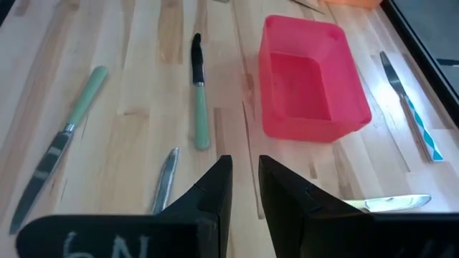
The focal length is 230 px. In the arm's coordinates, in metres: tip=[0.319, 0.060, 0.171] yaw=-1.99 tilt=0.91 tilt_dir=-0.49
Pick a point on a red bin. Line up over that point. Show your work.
Red bin: pixel (308, 79)
Spot straight below the gripper: (223, 225)
Gap right in the picture ≈ 0.140 m
Gap up in the picture ≈ 0.230 m
Picture right, in the arm's axes = (cos(yaw), sin(yaw)) = (cos(-1.99), sin(-1.99)) = (-0.407, -0.913)
Picture up, in the arm's axes = (-sin(yaw), cos(yaw)) = (0.913, -0.407)
Move = gap right × picture right + gap up × picture up = 0.140 × (-0.407, -0.913) + 0.230 × (0.913, -0.407) = (0.153, -0.221) m
New position = tip + move = (0.319, 0.060) + (0.153, -0.221) = (0.472, -0.161) m
Length of the move = √(0.153² + (-0.221)²) = 0.269 m
Lined up before moving (within 0.02 m)? 0.269 ≥ 0.02, so no
